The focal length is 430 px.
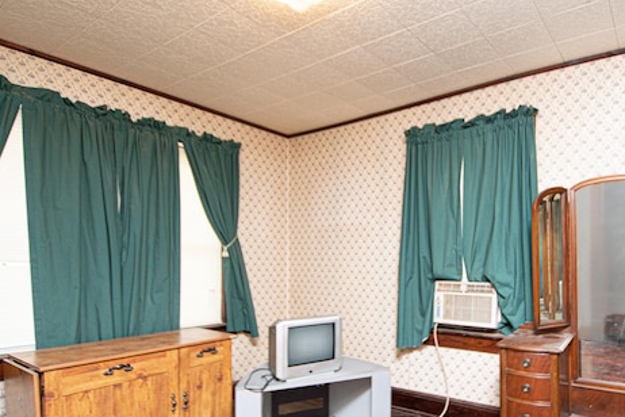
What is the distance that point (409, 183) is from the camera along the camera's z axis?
3714 millimetres

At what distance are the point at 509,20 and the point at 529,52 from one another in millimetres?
494

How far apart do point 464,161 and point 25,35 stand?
10.3 feet

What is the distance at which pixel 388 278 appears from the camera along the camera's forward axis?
12.8 feet

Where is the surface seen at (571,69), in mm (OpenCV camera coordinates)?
(1869, -1001, 2947)

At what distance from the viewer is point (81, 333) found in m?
3.06

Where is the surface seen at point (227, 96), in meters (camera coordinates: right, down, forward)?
(-0.71, -0.96, 3.81)

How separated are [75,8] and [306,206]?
8.78 feet

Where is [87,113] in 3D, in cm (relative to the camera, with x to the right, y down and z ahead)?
(-159, -68, 327)

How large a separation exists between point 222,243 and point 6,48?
2.05m

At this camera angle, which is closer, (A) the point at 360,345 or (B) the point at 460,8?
(B) the point at 460,8

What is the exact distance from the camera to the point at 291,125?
4553mm

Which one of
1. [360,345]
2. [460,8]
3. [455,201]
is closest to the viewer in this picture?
[460,8]

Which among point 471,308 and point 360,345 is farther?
point 360,345

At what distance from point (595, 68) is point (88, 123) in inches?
142

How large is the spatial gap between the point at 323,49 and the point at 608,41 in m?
1.84

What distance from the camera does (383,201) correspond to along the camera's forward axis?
13.2 feet

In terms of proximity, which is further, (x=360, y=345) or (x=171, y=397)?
(x=360, y=345)

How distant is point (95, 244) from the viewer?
3.20m

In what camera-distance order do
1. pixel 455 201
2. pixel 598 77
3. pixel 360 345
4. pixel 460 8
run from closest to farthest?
pixel 460 8 < pixel 598 77 < pixel 455 201 < pixel 360 345

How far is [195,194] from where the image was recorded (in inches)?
156

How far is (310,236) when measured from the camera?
4600mm

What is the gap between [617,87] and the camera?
8.97 ft
